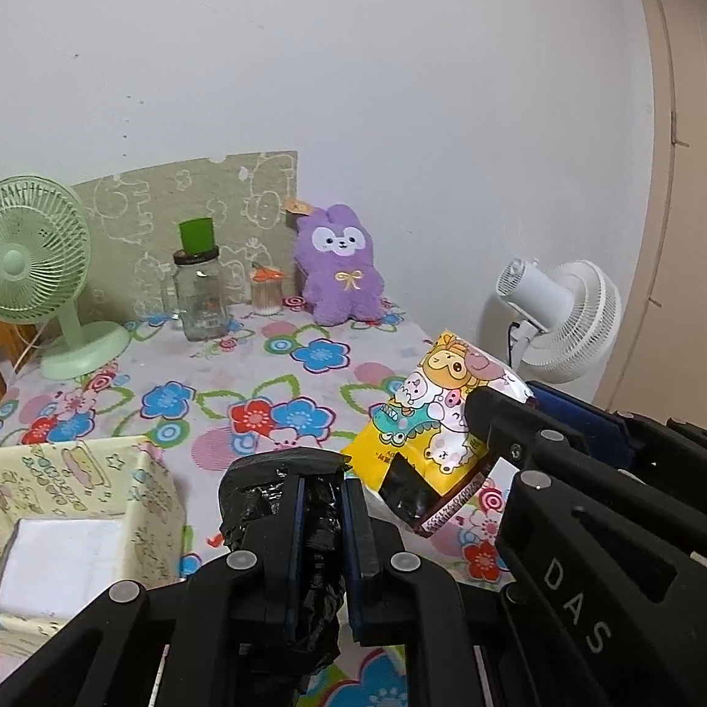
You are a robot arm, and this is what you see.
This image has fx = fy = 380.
What is the true 3D distance from the green desk fan at pixel (24, 243) to the pale yellow fabric box at pixel (110, 477)?
Roughly 337 mm.
Determine the physical width of the purple plush.
About 118 mm across.
Which sits further from the lens, the pale yellow fabric box or the purple plush?
The purple plush is farther.
